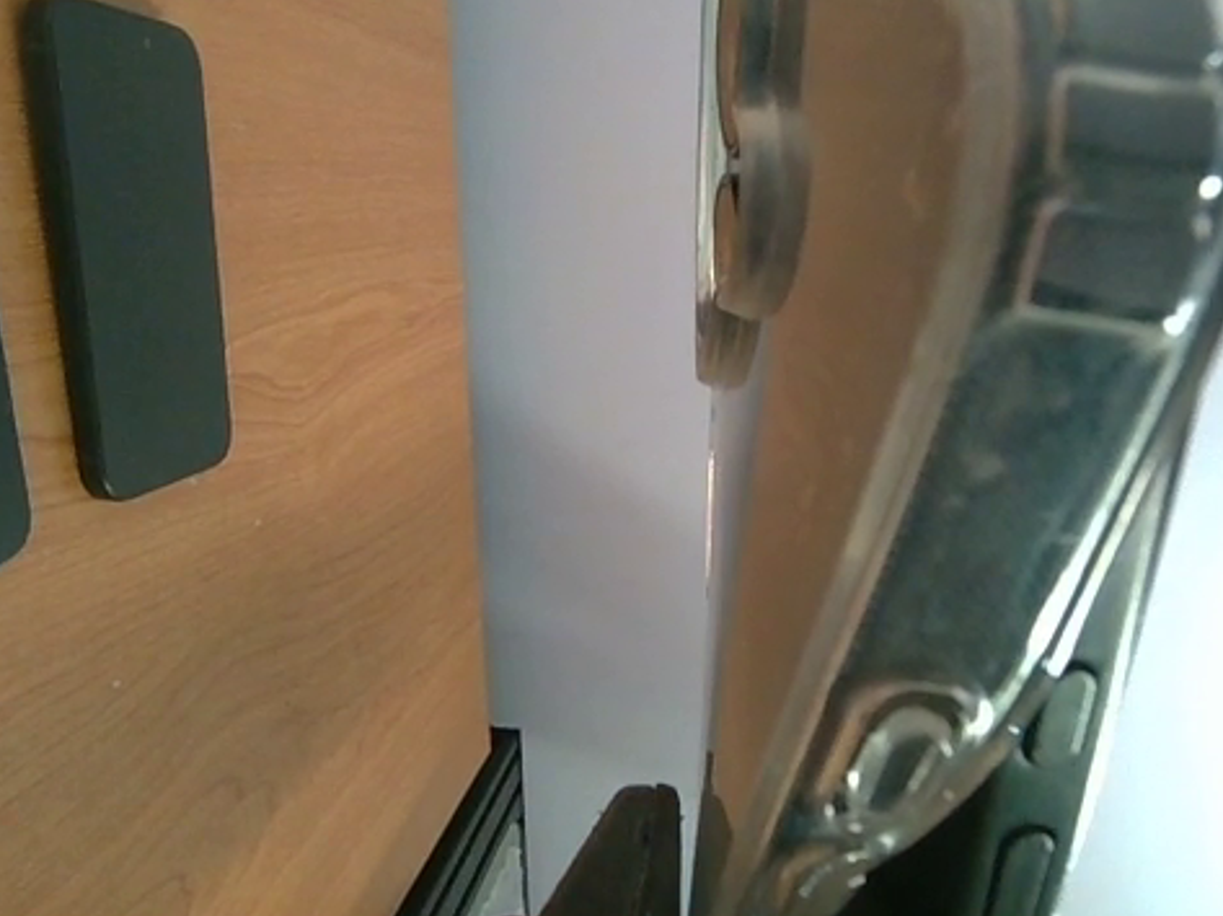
real length of the dark phone seen at (117, 109)? Measure in cm.

~14.9cm.

